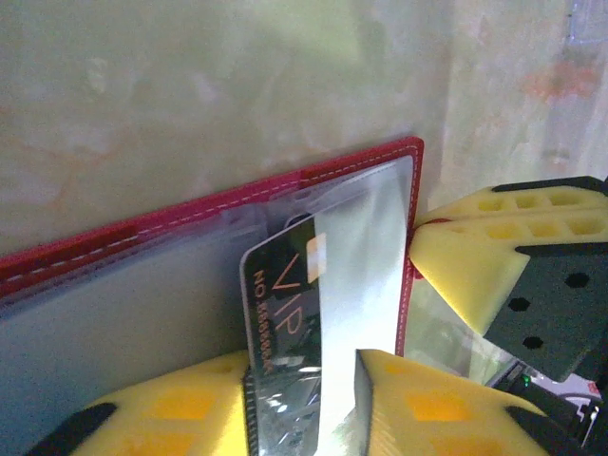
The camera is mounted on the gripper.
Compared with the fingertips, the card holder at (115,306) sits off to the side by 3.8 cm to the left.
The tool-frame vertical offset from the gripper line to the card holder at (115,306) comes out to 2.3 cm up.
